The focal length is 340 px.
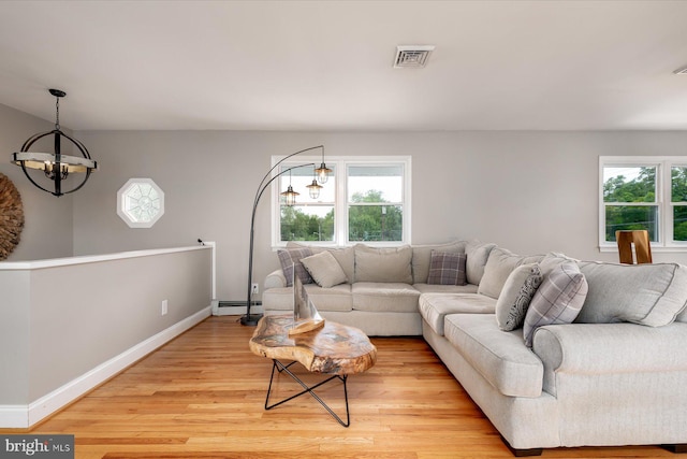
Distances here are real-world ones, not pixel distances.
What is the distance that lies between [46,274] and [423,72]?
2.98 metres

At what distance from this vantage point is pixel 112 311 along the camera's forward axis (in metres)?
2.54

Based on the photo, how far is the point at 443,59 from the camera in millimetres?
2600

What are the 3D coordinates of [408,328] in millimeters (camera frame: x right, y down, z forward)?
(648, 986, 3385)

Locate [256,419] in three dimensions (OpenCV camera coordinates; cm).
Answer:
(-50, 108, 193)

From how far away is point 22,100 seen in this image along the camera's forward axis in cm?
341

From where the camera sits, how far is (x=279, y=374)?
2.54 meters

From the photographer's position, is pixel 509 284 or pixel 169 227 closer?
pixel 509 284

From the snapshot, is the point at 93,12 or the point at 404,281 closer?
the point at 93,12

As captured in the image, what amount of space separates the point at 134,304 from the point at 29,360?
3.13 ft

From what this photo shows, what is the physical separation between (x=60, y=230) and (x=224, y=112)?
2.62 metres

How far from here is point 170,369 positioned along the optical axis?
105 inches

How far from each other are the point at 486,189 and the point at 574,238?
4.34ft

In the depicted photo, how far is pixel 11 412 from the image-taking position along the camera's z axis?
1854 millimetres

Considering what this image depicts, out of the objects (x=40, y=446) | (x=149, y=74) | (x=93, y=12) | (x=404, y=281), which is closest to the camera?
(x=40, y=446)

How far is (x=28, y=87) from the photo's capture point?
310 cm

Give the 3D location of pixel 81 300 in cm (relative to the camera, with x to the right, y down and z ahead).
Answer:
(-174, 47, 225)

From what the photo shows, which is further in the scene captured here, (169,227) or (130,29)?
(169,227)

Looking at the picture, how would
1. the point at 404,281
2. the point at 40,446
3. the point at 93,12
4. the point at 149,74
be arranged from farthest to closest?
the point at 404,281 → the point at 149,74 → the point at 93,12 → the point at 40,446

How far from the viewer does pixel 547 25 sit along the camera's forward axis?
2.17 m

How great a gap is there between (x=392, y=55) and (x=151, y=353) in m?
3.19

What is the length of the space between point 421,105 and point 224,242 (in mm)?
2960

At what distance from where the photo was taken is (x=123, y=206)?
449cm
